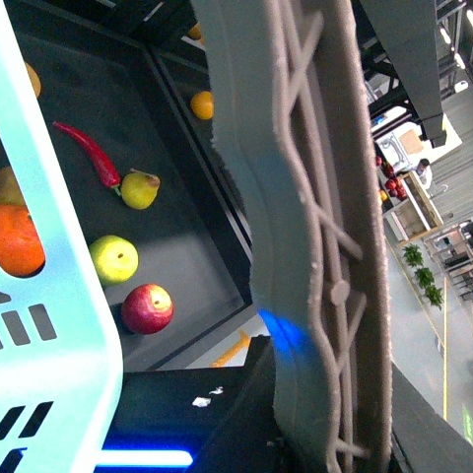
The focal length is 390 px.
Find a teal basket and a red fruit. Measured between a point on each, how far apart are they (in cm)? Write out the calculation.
Teal basket: pixel (44, 354), depth ≈ 23.2 cm
Red fruit: pixel (147, 305), depth ≈ 62.7 cm
Difference in the image plane ≈ 8.0 cm
Depth difference = 62.7 − 23.2 = 39.5 cm
Total distance = √(difference in the image plane² + depth difference²) = √(8.0² + 39.5²) = 40.3 cm
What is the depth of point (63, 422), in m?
0.203
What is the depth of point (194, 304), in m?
0.800
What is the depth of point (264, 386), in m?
0.074
